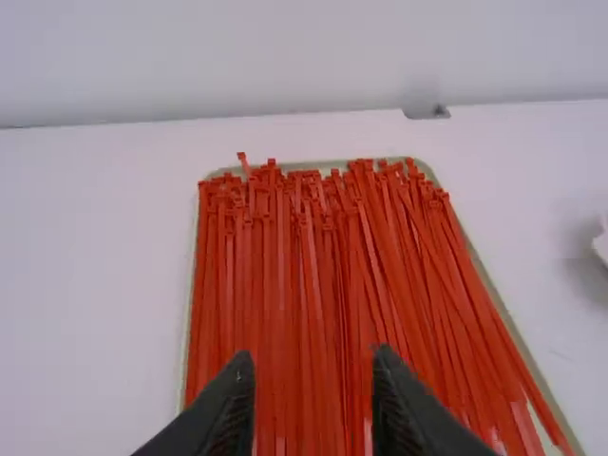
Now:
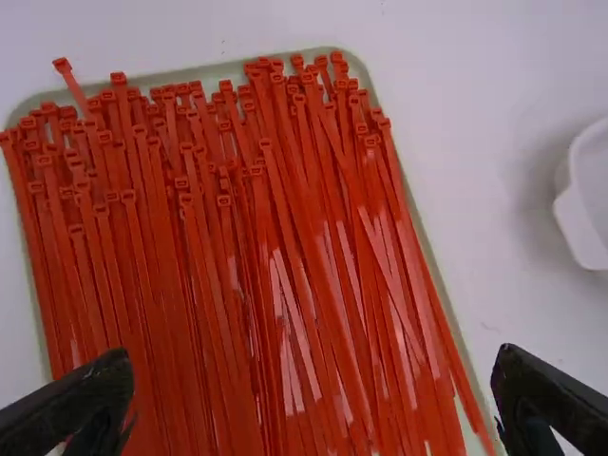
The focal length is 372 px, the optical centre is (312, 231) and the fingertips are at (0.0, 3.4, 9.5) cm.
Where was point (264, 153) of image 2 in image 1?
[358, 205]
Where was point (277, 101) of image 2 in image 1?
[368, 180]
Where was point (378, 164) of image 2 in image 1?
[441, 219]
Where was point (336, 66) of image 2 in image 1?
[409, 165]
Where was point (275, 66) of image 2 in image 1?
[367, 162]
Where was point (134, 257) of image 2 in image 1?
[263, 253]
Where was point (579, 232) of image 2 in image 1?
out of view
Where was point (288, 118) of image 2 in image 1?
[375, 188]
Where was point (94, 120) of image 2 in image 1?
[254, 178]
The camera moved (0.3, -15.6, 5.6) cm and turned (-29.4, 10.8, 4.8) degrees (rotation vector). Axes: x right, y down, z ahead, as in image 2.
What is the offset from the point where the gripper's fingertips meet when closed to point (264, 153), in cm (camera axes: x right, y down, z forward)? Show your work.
In image 1: (358, 205)
Lens distortion: small
With the camera's turn undone = (358, 205) rotated by (29.4, -10.8, -4.8) degrees = (276, -15)
Parallax in y = -15 - 153 = -168 px
Pixels from centre = -15 - 231 = -246 px
Depth = (focal length * move down - pixels from centre * move ahead) / parallax = (372 * (-15.6) - (-246) * 5.6) / (-168) = (-5803.2 - (-1377.6)) / (-168) = -4425.6 / (-168) = 26.3 cm
Right of the camera = (x - centre x) * depth / focal length = (264 - 312) * 26.3 / 372 = -3.4 cm
Down from the camera = (y - centre y) * depth / focal length = (153 - 231) * 26.3 / 372 = -5.5 cm
Offset = (right, down, depth) - fingertips = (-3.4, -5.5, 26.3) - (0.0, 3.4, 9.5) = (-3.4, -8.9, 16.8) cm
Between the fingers? no
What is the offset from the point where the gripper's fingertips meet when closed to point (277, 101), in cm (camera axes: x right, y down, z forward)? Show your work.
In image 1: (368, 180)
Lens distortion: small
With the camera's turn undone = (368, 180) rotated by (29.4, -10.8, -4.8) degrees = (286, -53)
Parallax in y = -53 - 101 = -154 px
Pixels from centre = -53 - 231 = -284 px
Depth = (focal length * move down - pixels from centre * move ahead) / parallax = (372 * (-15.6) - (-284) * 5.6) / (-154) = (-5803.2 - (-1590.4)) / (-154) = -4212.8 / (-154) = 27.4 cm
Right of the camera = (x - centre x) * depth / focal length = (277 - 312) * 27.4 / 372 = -2.6 cm
Down from the camera = (y - centre y) * depth / focal length = (101 - 231) * 27.4 / 372 = -9.6 cm
Offset = (right, down, depth) - fingertips = (-2.6, -9.6, 27.4) - (0.0, 3.4, 9.5) = (-2.6, -13.0, 17.9) cm
Between the fingers? no
